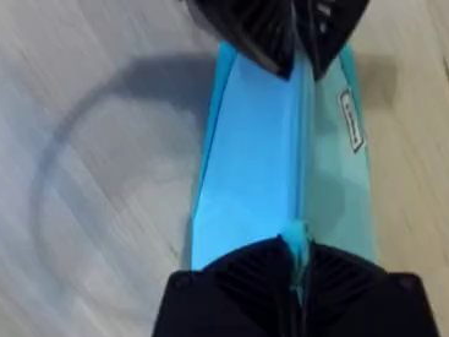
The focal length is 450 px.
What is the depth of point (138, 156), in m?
0.268
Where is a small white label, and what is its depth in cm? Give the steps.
Pixel: (344, 99)
Endpoints: (343, 90), (359, 148)
Apparent size = sqrt((359 - 343)^2 + (148 - 90)^2) = 60 px
Real size: about 3.1 cm
Depth = focal length * real size / apparent size = 450 * 3.1 / 60 = 23.2 cm
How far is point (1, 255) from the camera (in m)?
0.272
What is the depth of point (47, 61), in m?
0.243
